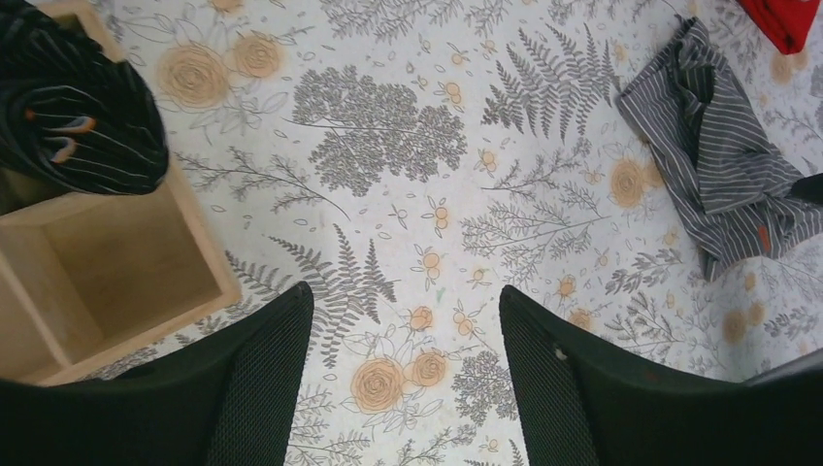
Prompt: By how much, and which way, is the wooden organizer box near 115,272 off to the side of the gripper in mm? Leave out the unit. Use signs: + is right.
Response: -171

Prompt: fingertips to the wooden organizer box, forward component along the gripper's pointing direction only in mm? Leave out the unit.
Response: 57

Prompt: How far to go forward till I'm level with the grey striped underwear near 730,177 in mm? Leave out the unit.
Response: 218

Prompt: State whether the grey striped underwear near 730,177 appears left or right of the gripper.
Response: right

